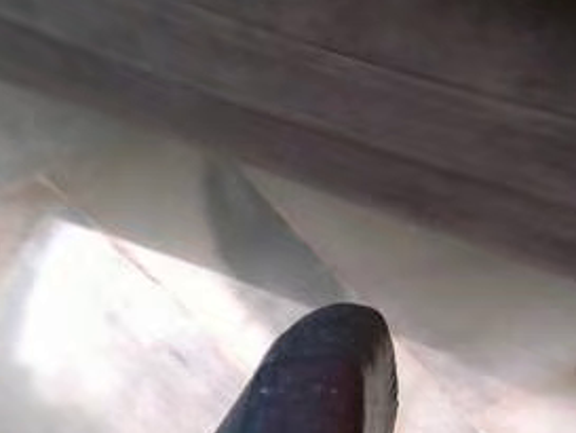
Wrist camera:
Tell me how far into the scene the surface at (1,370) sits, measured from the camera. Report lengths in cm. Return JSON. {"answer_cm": 62.4}
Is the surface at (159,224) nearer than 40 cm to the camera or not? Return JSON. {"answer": false}
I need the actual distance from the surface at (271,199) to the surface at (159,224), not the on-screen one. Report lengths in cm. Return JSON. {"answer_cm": 8.4}
